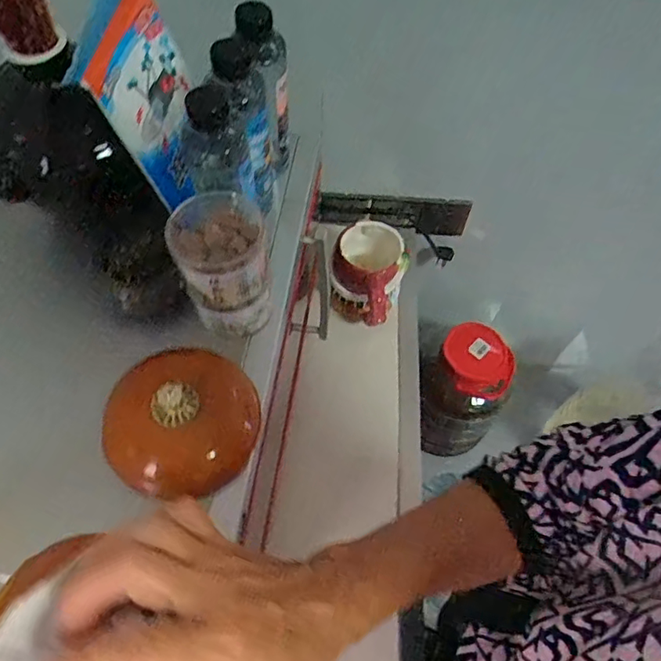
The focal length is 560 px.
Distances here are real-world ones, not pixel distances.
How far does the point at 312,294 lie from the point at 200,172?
0.316m

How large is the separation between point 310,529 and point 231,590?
0.765 metres

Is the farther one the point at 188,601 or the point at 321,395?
the point at 321,395

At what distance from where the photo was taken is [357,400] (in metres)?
0.945

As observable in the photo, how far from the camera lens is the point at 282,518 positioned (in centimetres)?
97.9

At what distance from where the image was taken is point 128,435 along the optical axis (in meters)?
0.434

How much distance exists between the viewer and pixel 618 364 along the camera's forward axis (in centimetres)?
144.0

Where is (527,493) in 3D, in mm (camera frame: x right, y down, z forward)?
(122, 101, 348)

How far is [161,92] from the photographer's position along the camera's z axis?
0.497 meters

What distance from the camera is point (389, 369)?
3.018 feet

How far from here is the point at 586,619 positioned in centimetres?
28.7

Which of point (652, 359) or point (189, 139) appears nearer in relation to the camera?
point (189, 139)

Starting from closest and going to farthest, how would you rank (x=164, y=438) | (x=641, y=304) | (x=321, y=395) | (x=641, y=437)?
(x=641, y=437), (x=164, y=438), (x=321, y=395), (x=641, y=304)

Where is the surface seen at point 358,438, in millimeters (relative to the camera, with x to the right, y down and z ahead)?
(48, 186, 965)

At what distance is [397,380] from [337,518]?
0.900ft

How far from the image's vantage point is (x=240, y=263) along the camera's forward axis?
436mm

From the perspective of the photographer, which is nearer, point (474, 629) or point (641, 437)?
point (641, 437)

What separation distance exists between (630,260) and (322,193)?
695mm

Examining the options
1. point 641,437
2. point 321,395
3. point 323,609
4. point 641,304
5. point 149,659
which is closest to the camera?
point 149,659

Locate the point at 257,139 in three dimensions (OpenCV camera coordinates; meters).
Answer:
(-0.065, -0.170, 0.501)

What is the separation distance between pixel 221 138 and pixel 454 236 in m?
0.671

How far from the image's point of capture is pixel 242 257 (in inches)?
17.35

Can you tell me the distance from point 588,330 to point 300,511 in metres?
0.841
